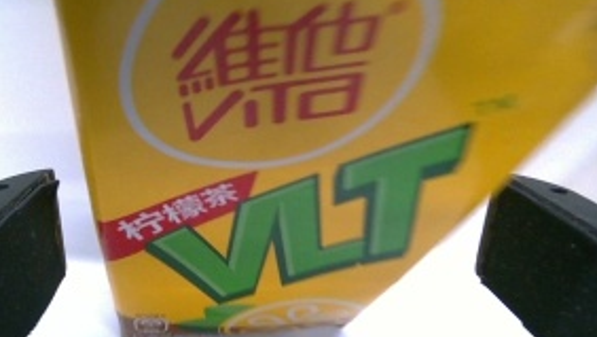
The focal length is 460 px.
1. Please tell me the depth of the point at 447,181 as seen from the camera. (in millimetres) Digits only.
64
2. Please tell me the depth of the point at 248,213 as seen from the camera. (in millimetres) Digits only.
64
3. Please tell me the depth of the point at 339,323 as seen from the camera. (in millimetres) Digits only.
128
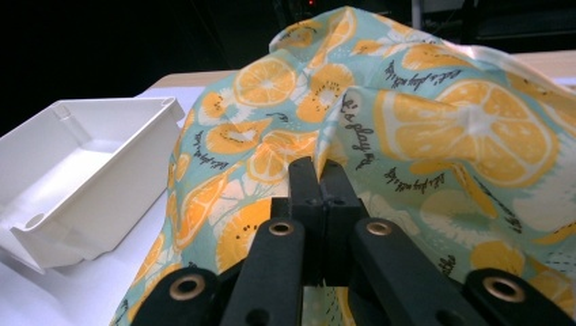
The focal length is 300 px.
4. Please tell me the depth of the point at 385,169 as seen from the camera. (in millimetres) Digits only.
112
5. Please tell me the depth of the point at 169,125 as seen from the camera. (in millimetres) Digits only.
341
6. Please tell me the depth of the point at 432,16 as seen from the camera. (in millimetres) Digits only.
1487
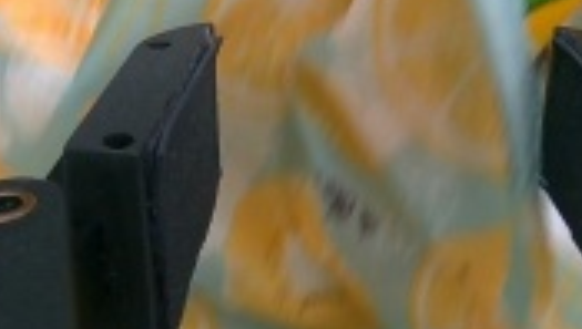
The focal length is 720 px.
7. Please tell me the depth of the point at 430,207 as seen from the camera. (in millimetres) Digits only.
134
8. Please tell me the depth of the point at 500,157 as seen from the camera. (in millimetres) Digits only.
110
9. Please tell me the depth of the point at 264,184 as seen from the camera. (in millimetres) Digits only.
152
